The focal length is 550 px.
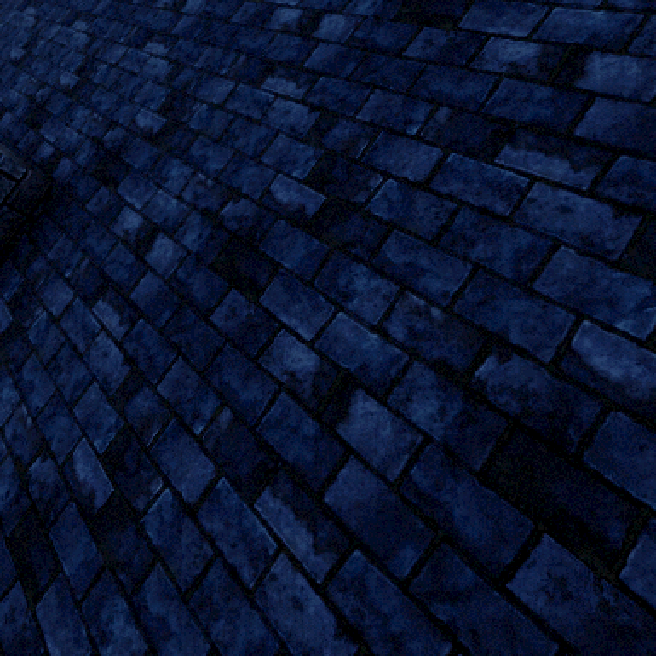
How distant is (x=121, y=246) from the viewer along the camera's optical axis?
2933 mm

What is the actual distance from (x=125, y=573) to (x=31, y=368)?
1.33 metres

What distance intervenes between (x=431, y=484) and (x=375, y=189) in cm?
115

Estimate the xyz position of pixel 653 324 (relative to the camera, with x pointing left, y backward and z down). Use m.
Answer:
(-0.90, -1.55, -0.02)

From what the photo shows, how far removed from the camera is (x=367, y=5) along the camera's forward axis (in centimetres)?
265

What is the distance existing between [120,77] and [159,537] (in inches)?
125

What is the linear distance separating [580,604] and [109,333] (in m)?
2.21

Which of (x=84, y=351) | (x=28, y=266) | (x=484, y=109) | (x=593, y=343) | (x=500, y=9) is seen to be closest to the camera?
(x=593, y=343)

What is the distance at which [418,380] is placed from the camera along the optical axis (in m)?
1.83

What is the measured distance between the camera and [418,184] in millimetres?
2101

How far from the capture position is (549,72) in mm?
1983

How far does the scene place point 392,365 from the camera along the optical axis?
74.6 inches

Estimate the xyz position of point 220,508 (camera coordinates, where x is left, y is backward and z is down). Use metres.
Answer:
(0.39, -2.04, 0.63)

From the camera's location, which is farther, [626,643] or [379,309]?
[379,309]

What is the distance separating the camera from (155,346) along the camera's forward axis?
98.7 inches

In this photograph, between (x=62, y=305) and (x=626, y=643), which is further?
(x=62, y=305)

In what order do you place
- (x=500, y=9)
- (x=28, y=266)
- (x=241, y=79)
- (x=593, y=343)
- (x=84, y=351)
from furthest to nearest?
(x=28, y=266)
(x=241, y=79)
(x=84, y=351)
(x=500, y=9)
(x=593, y=343)

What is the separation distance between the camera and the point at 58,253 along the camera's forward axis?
3228mm

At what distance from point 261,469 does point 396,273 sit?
85 cm

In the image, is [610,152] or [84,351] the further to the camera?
[84,351]

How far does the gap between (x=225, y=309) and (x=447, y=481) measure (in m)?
1.18

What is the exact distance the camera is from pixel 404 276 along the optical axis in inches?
78.4

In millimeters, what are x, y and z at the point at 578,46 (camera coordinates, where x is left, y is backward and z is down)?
(-945, -1959, -1063)
